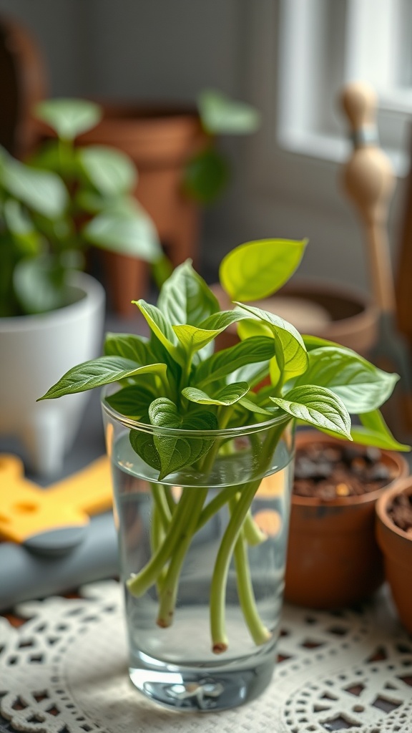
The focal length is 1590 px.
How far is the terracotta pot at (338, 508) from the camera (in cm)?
78.5
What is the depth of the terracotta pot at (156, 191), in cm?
115.3
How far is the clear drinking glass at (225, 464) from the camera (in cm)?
71.8
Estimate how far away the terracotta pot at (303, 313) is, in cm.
96.4
